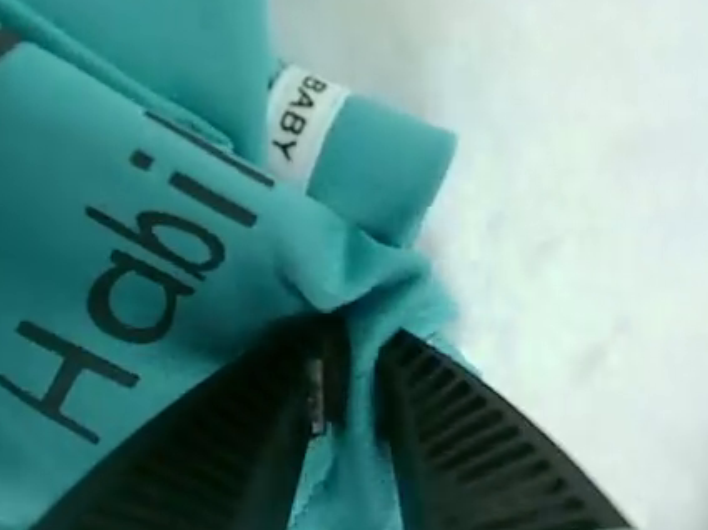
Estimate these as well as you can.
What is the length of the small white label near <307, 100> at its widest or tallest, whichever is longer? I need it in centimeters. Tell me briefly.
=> About 1.6 centimetres.
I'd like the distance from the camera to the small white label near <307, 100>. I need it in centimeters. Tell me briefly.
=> Approximately 11.1 centimetres.
